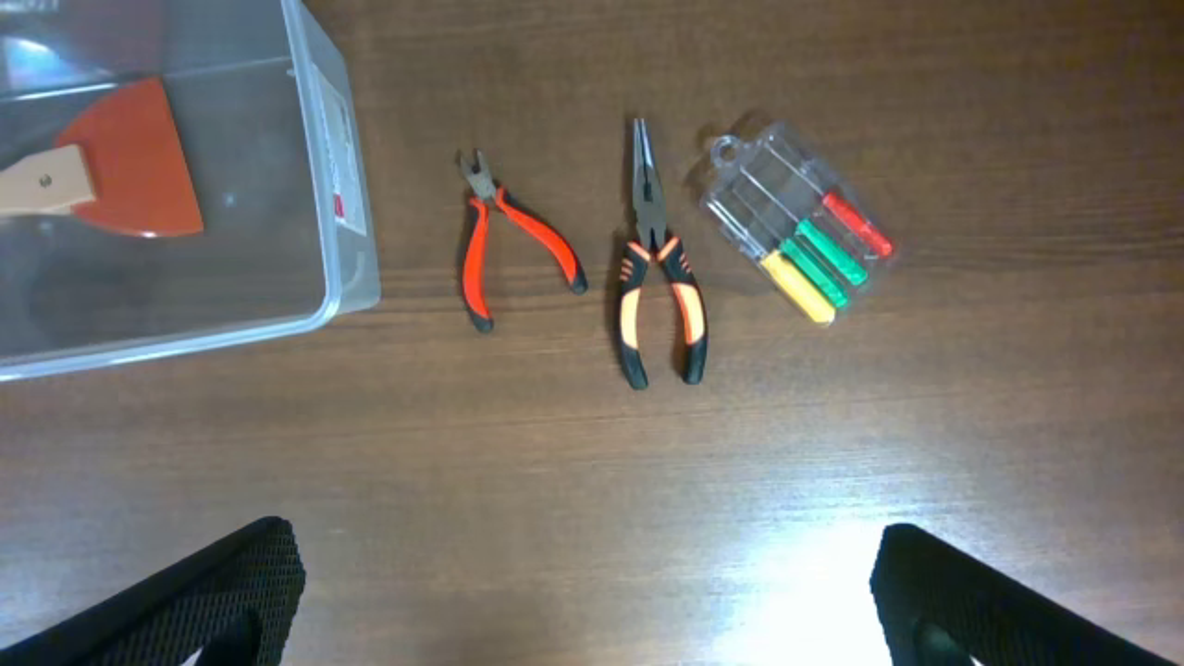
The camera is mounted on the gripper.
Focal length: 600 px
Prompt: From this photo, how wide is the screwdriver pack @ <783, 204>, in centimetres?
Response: About 7.7 centimetres

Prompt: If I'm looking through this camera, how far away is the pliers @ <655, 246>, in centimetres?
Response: About 38.1 centimetres

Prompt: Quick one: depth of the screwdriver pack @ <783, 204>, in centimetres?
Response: About 37.8 centimetres

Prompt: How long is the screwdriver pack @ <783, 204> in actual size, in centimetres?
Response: About 13.5 centimetres

